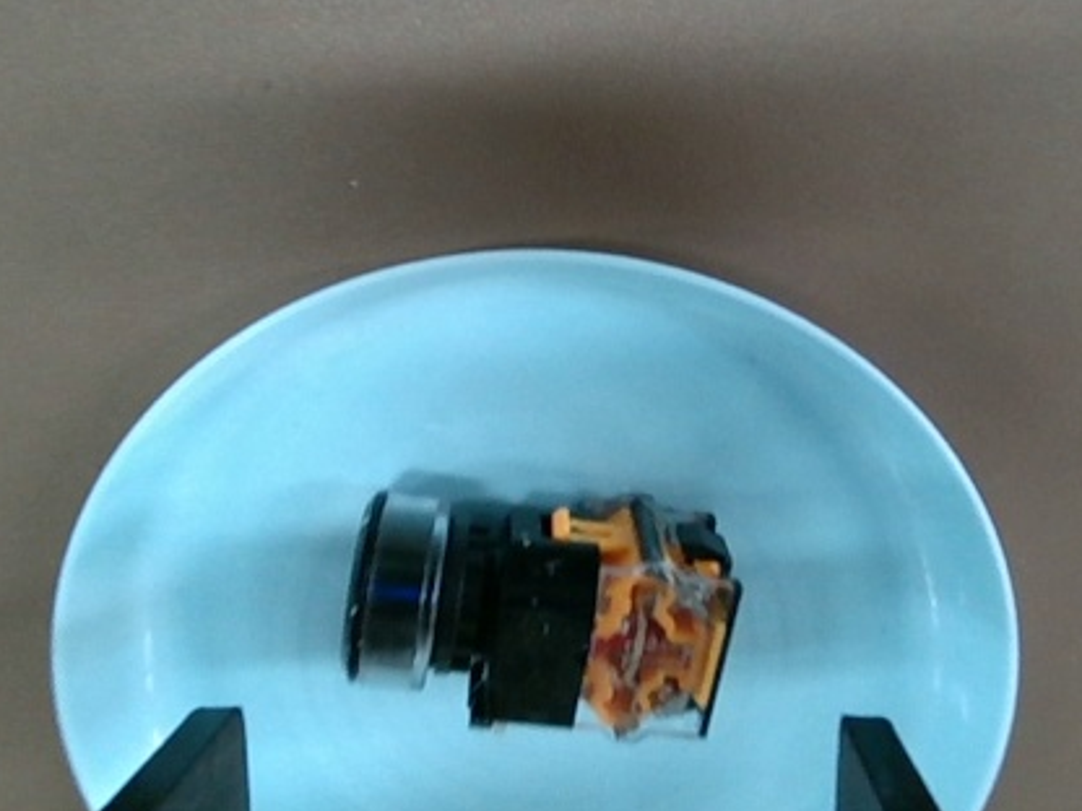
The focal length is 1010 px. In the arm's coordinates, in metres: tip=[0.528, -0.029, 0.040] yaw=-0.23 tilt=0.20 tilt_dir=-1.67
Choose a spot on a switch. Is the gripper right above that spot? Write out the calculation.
Switch: pixel (539, 625)
Going straight down, the gripper lands at: (553, 676)
Offset right in the image ~ -0.002 m
Offset up in the image ~ 0.011 m
Image right, in the arm's axes = (cos(yaw), sin(yaw)) = (cos(-0.23), sin(-0.23)) = (0.974, -0.228)
Image up, in the arm's axes = (-sin(yaw), cos(yaw)) = (0.228, 0.974)
Move = offset right * image right + offset up * image up = -0.002 * (0.974, -0.228) + 0.011 * (0.228, 0.974) = (0.001, 0.011) m
New position = tip + move = (0.528, -0.029) + (0.001, 0.011) = (0.529, -0.018) m
Length of the move = sqrt(0.001**2 + 0.011**2) = 0.011 m
Lined up (within 0.02 m)? 0.011 < 0.02, so yes
